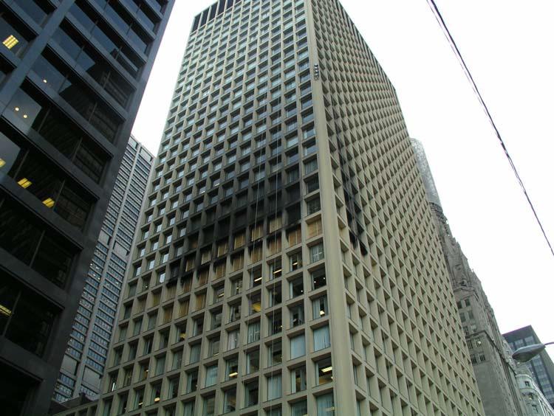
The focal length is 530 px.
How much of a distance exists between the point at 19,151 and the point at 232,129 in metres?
42.5

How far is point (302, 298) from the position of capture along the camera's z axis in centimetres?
4238

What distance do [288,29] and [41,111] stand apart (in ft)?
181

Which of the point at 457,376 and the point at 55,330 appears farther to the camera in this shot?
the point at 457,376

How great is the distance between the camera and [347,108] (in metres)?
70.7

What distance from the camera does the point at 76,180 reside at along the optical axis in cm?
3088

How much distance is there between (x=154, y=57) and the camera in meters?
42.2

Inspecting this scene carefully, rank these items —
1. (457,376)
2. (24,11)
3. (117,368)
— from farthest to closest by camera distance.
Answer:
(457,376)
(117,368)
(24,11)

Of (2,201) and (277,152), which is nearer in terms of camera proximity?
(2,201)

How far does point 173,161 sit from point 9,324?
50.2 metres

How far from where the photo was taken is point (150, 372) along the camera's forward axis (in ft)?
159

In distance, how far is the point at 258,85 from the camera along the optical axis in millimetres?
72875

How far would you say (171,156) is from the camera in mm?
74562

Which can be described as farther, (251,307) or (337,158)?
(337,158)

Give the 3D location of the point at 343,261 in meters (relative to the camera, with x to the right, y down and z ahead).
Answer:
(5.56, 4.50, 44.62)

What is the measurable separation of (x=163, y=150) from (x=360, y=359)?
160ft

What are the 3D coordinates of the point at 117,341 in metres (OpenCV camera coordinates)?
(-16.43, 13.78, 54.53)

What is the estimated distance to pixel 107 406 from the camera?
4931 centimetres

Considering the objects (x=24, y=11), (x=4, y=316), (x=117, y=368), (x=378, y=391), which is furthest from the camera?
(x=117, y=368)

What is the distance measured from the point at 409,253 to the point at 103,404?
39.2 m

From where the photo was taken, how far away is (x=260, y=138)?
6366 centimetres

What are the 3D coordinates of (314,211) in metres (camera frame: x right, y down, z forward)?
(3.40, 0.30, 48.44)

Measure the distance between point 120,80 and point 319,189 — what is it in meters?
20.7
